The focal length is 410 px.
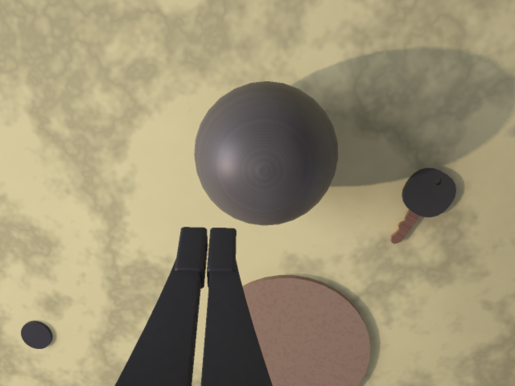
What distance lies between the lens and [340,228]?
9.40 inches

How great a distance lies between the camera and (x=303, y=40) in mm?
211

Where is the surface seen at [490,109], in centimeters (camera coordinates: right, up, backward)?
(12.0, 4.3, -21.7)

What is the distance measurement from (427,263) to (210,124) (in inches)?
6.05

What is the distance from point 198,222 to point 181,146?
0.046 m

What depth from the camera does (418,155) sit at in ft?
0.739

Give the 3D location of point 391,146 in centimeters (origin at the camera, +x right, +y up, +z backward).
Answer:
(7.2, 2.5, -22.4)

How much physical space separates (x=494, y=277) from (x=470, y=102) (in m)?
0.103

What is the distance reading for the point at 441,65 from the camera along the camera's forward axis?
212 mm

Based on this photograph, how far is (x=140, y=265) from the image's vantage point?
251 mm

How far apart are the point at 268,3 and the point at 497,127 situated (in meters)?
0.134

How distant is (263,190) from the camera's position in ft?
0.543

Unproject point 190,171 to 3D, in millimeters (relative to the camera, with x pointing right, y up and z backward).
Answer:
(-38, 13, -232)

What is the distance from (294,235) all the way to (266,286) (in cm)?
3.6

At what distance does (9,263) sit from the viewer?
0.254m

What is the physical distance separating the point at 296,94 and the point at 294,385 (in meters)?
0.190

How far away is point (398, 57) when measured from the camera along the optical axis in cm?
21.1

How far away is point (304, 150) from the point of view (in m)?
0.165

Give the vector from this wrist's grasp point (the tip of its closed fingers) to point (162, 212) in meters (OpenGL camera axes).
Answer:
(-0.038, 0.004, -0.092)
